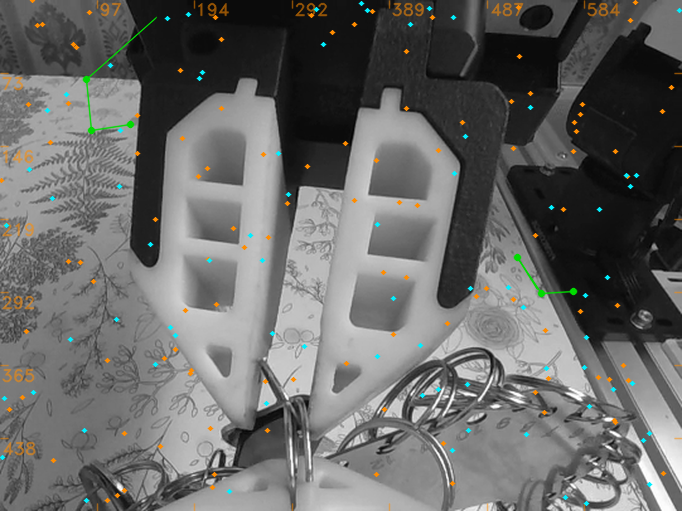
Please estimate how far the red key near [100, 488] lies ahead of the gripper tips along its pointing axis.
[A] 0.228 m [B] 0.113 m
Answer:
[B]
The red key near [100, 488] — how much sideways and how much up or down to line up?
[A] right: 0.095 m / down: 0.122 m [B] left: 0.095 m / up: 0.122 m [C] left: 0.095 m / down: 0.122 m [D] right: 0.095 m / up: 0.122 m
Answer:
[C]
